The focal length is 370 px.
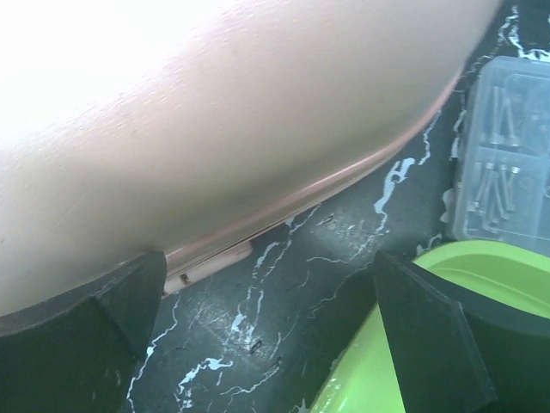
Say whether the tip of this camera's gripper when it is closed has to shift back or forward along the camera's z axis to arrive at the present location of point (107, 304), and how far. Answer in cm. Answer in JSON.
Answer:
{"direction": "back", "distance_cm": 5.1}

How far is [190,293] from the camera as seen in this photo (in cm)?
30.9

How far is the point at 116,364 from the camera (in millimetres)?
104

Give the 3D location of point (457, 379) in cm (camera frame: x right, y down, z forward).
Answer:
(4.1, 3.9, 8.2)

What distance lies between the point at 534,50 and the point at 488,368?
327 millimetres

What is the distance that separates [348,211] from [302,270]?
0.061m

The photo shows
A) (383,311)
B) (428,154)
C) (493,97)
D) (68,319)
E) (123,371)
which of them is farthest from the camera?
(428,154)

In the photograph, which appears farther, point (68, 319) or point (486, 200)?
point (486, 200)

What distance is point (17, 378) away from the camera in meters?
0.063

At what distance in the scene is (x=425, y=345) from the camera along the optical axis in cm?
9.9

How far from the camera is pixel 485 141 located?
10.60 inches

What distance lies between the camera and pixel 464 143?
286 mm

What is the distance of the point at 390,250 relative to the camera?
29.7 centimetres

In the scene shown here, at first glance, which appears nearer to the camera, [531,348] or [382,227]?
[531,348]

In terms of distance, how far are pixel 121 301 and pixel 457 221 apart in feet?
0.814

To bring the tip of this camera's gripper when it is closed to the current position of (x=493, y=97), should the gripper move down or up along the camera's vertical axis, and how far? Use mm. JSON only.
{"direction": "up", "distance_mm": 99}

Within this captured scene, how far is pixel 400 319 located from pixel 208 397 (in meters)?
0.239

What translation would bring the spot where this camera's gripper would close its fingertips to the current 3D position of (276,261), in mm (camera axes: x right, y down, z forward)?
(4, 24, 156)

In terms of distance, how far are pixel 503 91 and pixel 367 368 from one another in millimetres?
229

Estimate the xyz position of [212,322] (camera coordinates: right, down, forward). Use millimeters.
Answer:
(-51, 95, 306)

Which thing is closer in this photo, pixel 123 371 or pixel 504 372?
pixel 504 372

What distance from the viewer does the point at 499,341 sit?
0.067 meters

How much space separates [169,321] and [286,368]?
0.341ft

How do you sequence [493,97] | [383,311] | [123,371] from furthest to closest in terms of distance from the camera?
[493,97] > [383,311] > [123,371]

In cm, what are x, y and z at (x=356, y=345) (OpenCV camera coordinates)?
(4.8, 8.2, 21.8)

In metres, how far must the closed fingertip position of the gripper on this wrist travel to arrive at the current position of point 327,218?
0.162

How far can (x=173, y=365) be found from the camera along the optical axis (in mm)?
306
